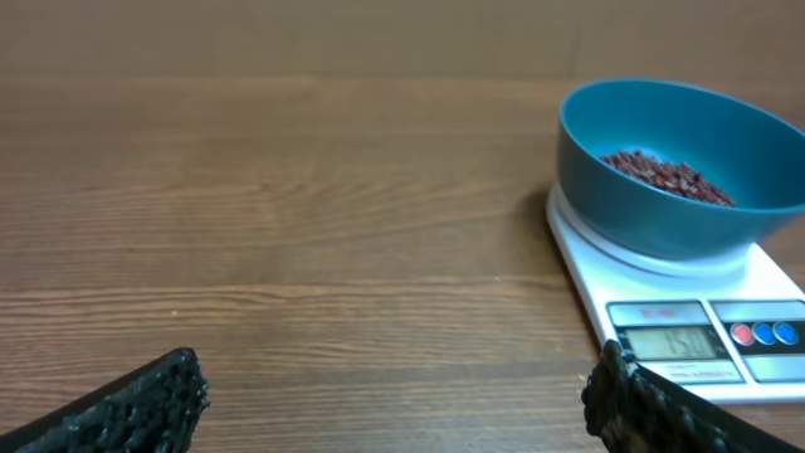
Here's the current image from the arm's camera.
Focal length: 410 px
### How far is the blue bowl seen at (x=674, y=120) from the fingertips, broken down into sideways, up-down and forward-back?
[1] left 23.2 centimeters, up 0.2 centimeters, forward 28.3 centimeters [2] right 23.2 centimeters, up 0.2 centimeters, forward 28.3 centimeters
2

### fingers to the white scale seen at (x=702, y=315) how far
[1] 26.6 centimeters [2] 5.1 centimeters [3] 15.3 centimeters [4] 8.8 centimeters
1

### Compute the distance from the fingertips to the display seen at (x=669, y=344).
[1] 23.9 centimeters [2] 12.7 centimeters [3] 6.8 centimeters [4] 44.9 centimeters
1

